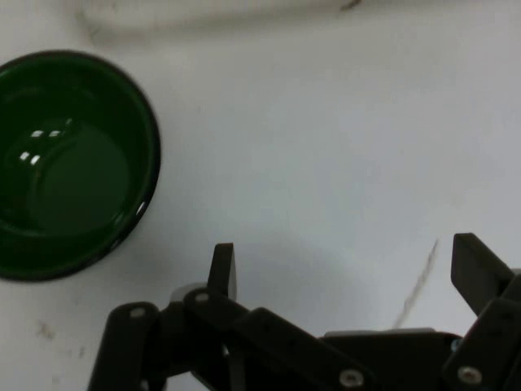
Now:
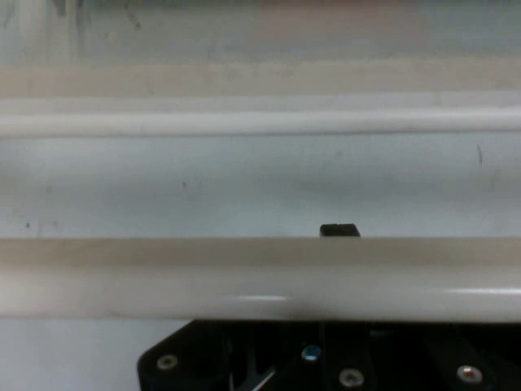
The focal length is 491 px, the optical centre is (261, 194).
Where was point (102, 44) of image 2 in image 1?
out of view
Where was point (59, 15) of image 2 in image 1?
out of view
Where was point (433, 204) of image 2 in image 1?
out of view
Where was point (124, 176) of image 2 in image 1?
out of view
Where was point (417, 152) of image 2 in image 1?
out of view
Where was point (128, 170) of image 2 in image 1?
out of view
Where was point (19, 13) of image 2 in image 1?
out of view
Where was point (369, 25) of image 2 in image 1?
out of view
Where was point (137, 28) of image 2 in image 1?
out of view
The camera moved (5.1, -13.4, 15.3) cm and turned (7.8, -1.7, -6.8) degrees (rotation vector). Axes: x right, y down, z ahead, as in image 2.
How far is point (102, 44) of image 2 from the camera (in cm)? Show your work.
Match in image 1: out of view, so can't triangulate
Depth ≈ 31.4 cm
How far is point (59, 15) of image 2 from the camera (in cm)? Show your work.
Match in image 1: out of view, so can't triangulate
Depth ≈ 32.5 cm
